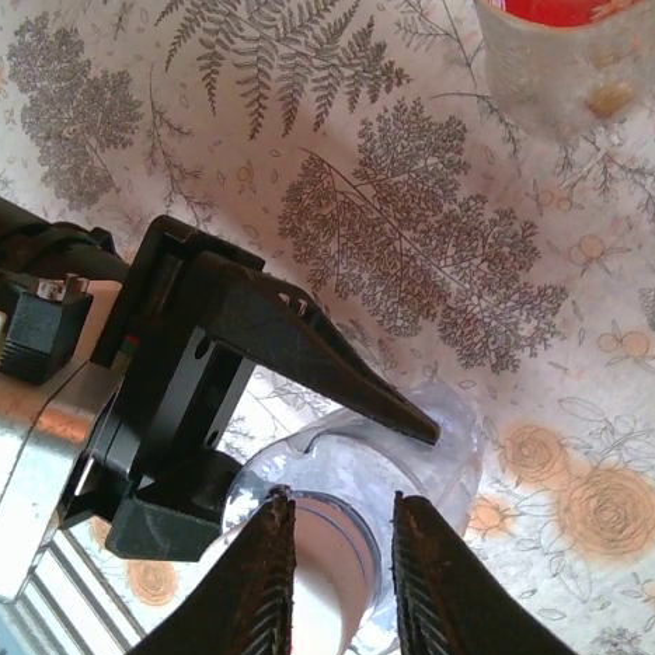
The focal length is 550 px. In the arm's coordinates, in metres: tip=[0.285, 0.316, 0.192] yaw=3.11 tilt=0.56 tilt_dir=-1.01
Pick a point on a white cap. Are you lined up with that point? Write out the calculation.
White cap: pixel (335, 571)
Going straight down, the gripper lands at: (394, 474)
Error right in the picture ≈ -0.002 m
Error up in the picture ≈ -0.008 m
Picture right, in the arm's axes = (cos(yaw), sin(yaw)) = (cos(3.11), sin(3.11)) = (-1.000, 0.032)
Picture up, in the arm's axes = (-sin(yaw), cos(yaw)) = (-0.032, -1.000)
Move = error right × picture right + error up × picture up = -0.002 × (-1.000, 0.032) + (-0.008) × (-0.032, -1.000) = (0.002, 0.008) m
Goal = tip + move = (0.285, 0.316) + (0.002, 0.008) = (0.287, 0.324) m
Distance to move = √(0.002² + 0.008²) = 0.008 m
Lined up (within 0.02 m)? 0.008 < 0.02, so yes
